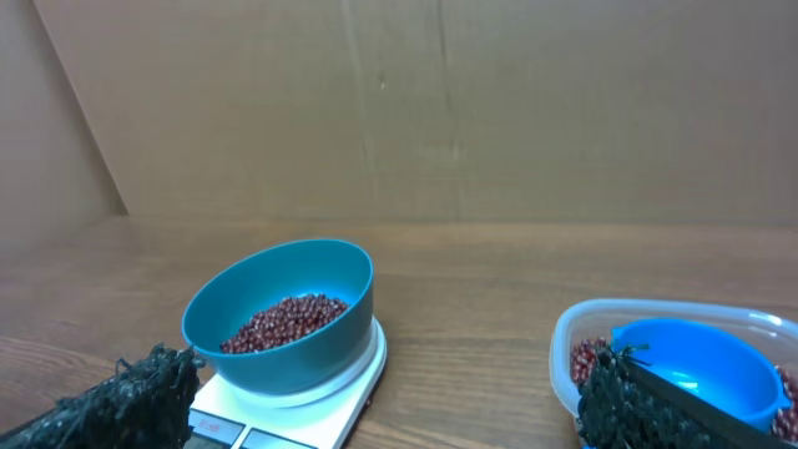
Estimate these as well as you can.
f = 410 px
L/R of the small blue scoop w.r.t. gripper ... right
forward distance from fingertips along the gripper's pointing direction to the small blue scoop ... 148 mm
